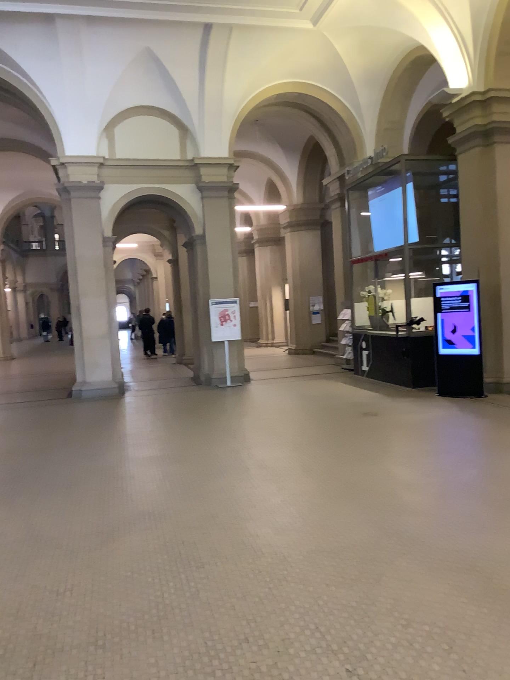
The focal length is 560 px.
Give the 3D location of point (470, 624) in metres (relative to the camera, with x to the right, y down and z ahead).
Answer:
(1.04, 1.40, 2.70)

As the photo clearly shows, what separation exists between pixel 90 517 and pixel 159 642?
6.13ft

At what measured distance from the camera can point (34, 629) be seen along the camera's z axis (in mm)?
2881

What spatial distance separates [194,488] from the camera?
4.93 m

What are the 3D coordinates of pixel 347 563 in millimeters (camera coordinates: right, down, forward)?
(568, 1392, 3396)

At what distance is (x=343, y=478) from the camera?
4.94m

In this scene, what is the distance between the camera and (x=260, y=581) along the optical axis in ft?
10.6

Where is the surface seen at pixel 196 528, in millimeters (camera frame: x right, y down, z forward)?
(-415, 1419, 4074)

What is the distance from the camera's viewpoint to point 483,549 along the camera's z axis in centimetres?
348

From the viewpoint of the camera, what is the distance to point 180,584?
326 cm

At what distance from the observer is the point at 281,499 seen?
4.56 metres

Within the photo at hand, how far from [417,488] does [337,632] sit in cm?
209

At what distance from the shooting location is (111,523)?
4.26 m

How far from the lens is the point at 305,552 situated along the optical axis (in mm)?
3580
